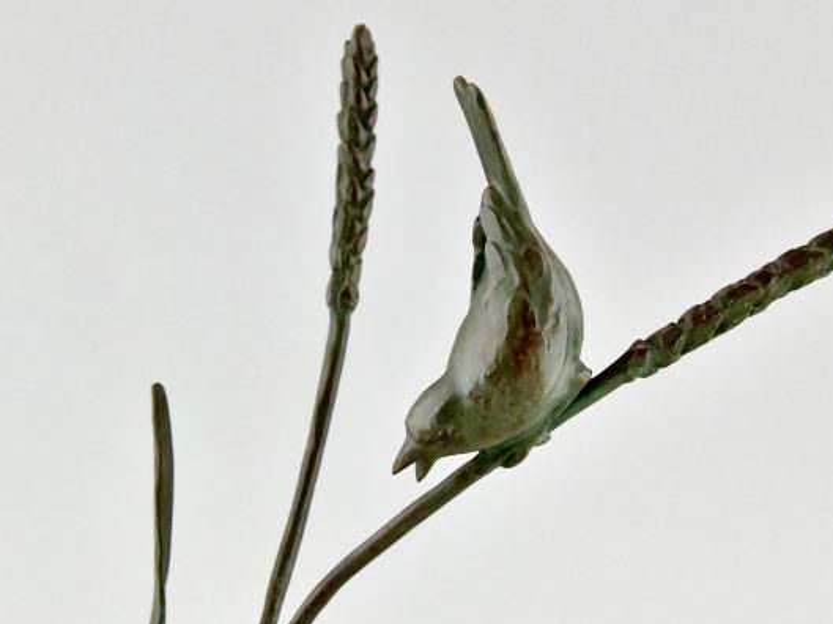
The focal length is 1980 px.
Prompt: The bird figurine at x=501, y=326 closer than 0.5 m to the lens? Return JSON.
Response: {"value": false}

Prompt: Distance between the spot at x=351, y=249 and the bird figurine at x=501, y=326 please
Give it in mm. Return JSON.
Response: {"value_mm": 66}

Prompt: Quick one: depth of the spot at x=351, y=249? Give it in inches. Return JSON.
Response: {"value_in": 25.7}

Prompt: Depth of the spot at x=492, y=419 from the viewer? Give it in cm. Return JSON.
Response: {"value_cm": 62.7}

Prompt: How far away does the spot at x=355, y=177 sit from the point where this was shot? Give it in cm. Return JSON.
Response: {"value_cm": 64.1}

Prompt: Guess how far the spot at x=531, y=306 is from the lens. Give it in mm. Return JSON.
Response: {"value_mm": 614}

